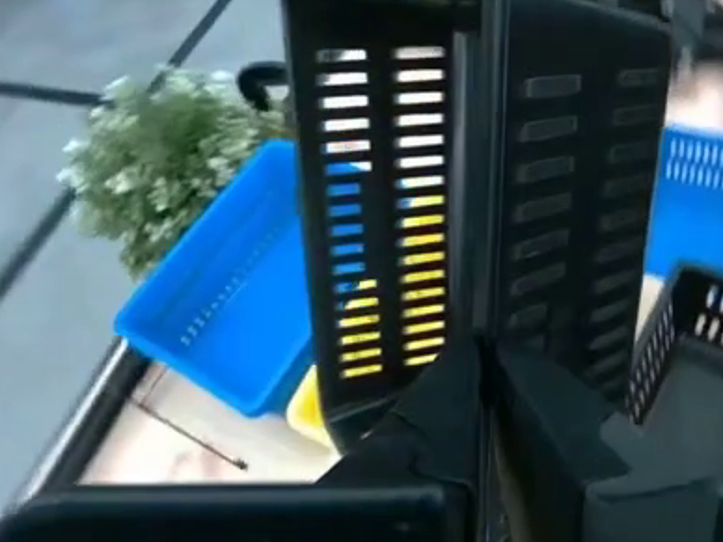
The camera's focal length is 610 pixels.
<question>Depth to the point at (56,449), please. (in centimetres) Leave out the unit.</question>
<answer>55</answer>
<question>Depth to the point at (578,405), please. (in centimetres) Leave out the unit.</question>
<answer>7</answer>
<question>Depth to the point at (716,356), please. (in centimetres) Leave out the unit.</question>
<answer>30</answer>
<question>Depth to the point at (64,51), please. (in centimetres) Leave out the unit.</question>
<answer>265</answer>
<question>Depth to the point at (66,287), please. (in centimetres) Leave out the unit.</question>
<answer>187</answer>
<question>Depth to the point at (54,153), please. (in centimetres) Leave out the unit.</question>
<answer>226</answer>
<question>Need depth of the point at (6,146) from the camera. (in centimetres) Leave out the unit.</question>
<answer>235</answer>
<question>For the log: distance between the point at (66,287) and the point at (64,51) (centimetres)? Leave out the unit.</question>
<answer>130</answer>
